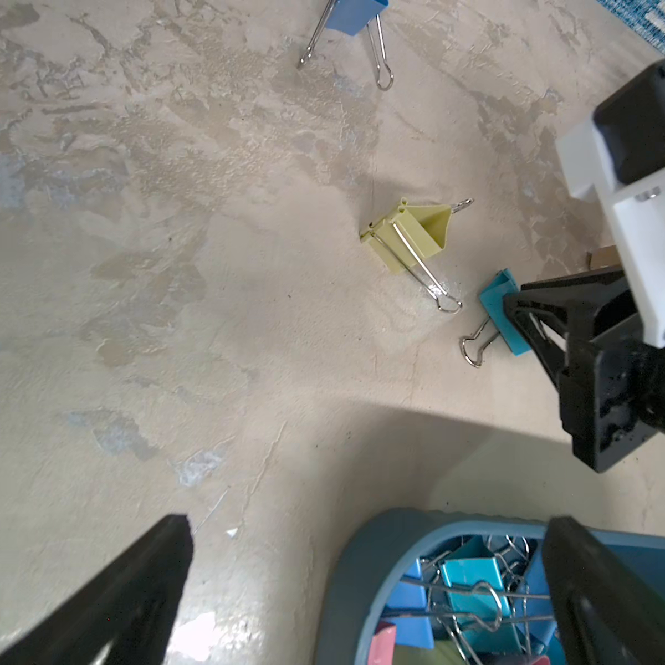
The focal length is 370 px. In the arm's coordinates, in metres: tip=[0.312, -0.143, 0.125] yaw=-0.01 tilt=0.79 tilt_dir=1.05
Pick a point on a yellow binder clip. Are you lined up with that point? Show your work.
Yellow binder clip: pixel (408, 235)
Spot straight below the gripper: (279, 469)
Gap right in the picture ≈ 0.058 m
Gap up in the picture ≈ 0.117 m
Picture right, in the arm's axes = (cos(yaw), sin(yaw)) = (cos(-0.01), sin(-0.01)) = (1.000, -0.010)
Picture up, in the arm's axes = (-sin(yaw), cos(yaw)) = (0.010, 1.000)
Move = gap right × picture right + gap up × picture up = 0.058 × (1.000, -0.010) + 0.117 × (0.010, 1.000) = (0.059, 0.116) m
New position = tip + move = (0.312, -0.143) + (0.059, 0.116) = (0.371, -0.027) m
Length of the move = √(0.059² + 0.116²) = 0.130 m
Lined up (within 0.02 m)? 0.130 ≥ 0.02, so no
